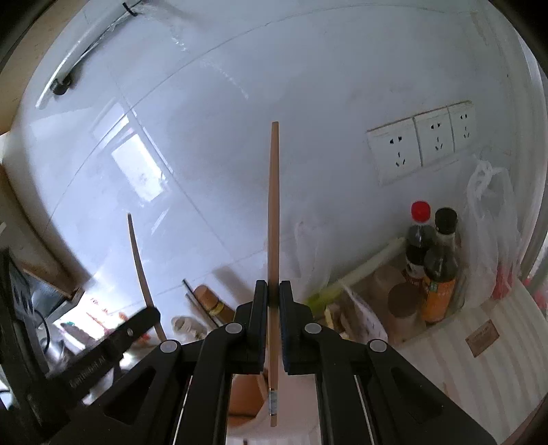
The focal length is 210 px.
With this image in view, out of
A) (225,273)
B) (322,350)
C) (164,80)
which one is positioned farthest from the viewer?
(225,273)

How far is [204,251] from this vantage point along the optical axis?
13.21 inches

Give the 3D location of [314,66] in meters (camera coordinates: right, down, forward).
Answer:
(0.048, -0.199, 0.197)

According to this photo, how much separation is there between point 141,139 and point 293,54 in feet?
0.731

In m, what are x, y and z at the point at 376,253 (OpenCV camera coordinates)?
(0.189, 0.041, 0.362)

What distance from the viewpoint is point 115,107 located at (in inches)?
7.62

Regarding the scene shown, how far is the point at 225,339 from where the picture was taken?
2.73 inches

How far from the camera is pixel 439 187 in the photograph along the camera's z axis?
29.3 centimetres

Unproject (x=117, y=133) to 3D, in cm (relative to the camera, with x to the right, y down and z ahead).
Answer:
(-21.9, -13.7, 21.5)

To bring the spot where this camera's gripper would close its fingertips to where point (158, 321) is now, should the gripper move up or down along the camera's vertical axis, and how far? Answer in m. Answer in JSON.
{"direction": "down", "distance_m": 0.044}

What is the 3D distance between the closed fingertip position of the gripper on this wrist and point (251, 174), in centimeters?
18.4

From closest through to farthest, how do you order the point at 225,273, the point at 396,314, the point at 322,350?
the point at 322,350, the point at 396,314, the point at 225,273

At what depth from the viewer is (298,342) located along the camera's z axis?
7.1 cm

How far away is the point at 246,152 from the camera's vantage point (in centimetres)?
25.6

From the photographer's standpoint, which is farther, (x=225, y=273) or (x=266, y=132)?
(x=225, y=273)

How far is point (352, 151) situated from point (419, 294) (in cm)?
24.2

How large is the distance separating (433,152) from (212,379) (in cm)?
38.6

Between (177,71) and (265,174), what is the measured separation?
7.23 inches

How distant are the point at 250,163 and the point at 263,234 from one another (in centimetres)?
11.1

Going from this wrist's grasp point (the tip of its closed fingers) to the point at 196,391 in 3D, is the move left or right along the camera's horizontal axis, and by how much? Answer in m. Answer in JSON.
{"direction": "left", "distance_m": 0.022}

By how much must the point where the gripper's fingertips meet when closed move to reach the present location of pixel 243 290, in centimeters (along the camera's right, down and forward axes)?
(-6.1, 7.7, 26.3)

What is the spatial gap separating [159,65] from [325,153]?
25.2 centimetres

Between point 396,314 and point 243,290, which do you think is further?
point 243,290

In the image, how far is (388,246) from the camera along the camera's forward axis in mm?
344

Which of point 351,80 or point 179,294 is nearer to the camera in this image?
point 351,80

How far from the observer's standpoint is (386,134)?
0.245 meters

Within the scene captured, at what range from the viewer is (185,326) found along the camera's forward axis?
14.47 inches
